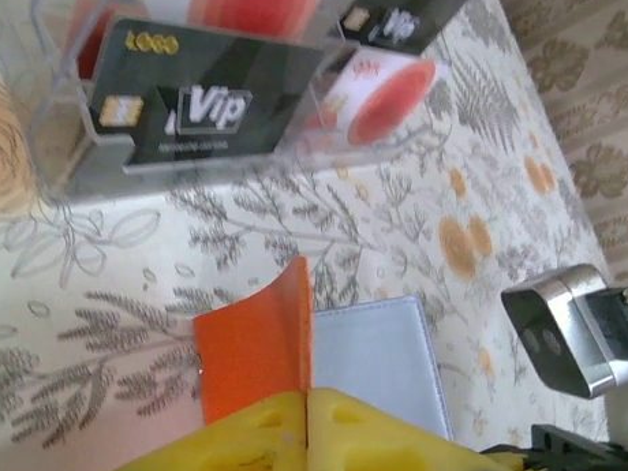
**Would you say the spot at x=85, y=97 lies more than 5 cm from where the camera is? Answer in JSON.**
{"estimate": true}

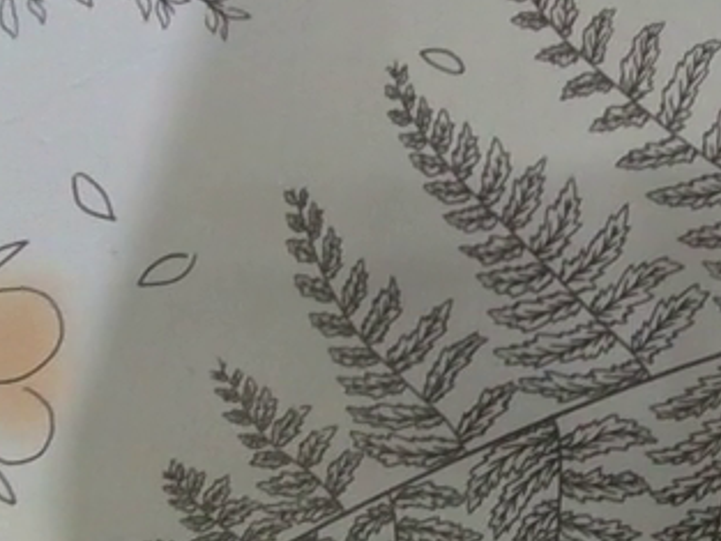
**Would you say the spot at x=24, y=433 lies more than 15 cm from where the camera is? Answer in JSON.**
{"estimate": false}

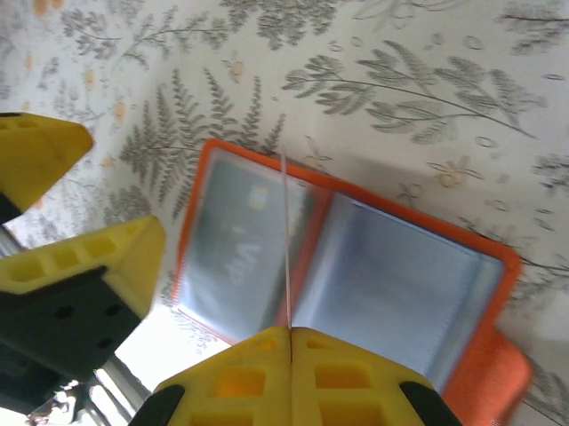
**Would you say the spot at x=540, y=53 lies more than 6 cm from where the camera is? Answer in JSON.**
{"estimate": true}

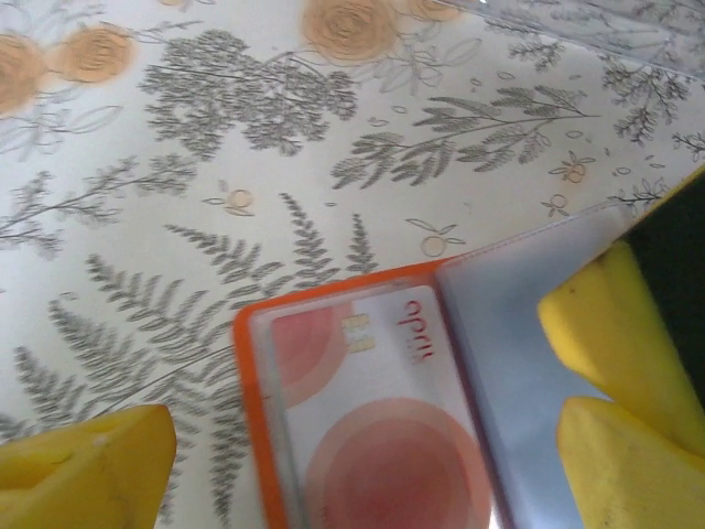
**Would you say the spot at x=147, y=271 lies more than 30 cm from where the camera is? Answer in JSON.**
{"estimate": false}

